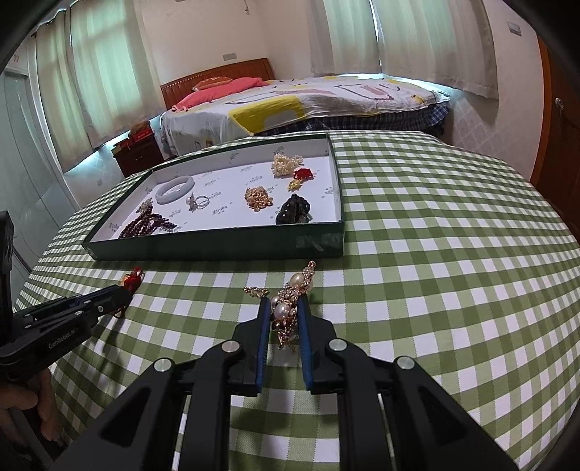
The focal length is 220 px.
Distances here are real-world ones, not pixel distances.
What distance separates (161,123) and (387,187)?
7.833 feet

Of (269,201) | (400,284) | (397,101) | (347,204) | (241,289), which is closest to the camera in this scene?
(400,284)

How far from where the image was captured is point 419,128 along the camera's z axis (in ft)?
2.957

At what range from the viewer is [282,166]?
0.270m

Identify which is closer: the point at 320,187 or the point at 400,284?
the point at 400,284

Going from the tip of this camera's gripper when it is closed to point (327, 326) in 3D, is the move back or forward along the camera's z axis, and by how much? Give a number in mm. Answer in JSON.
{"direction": "back", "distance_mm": 42}

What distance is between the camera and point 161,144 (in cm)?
196.0

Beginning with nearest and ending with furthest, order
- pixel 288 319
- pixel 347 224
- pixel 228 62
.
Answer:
pixel 288 319 → pixel 347 224 → pixel 228 62

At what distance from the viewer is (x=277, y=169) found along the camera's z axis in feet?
0.900

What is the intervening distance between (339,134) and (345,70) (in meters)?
1.585

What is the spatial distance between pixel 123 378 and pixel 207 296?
0.103m

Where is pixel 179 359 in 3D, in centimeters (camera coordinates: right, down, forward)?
(-7.1, 7.6, 12.9)

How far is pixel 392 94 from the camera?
78.7 cm

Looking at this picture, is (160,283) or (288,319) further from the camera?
(160,283)

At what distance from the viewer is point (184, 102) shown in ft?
5.440

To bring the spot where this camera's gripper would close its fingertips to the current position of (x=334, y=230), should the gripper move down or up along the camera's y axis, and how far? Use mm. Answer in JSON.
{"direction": "up", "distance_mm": 49}

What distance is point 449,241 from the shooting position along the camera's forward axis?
0.517ft

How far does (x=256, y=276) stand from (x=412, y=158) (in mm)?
296

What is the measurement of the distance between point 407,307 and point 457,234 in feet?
0.337

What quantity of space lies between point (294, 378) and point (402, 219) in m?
0.167

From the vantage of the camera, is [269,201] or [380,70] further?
[380,70]

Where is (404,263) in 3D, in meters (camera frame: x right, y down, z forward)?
(0.094, 0.011, 0.153)

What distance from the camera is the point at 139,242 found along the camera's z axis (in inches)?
7.36

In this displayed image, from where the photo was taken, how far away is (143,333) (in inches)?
5.78

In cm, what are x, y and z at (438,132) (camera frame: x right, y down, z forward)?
(109.2, -81.7, 110.6)

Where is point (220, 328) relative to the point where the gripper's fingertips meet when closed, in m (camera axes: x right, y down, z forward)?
(-0.044, 0.019, 0.014)

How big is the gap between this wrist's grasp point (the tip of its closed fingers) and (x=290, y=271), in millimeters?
45
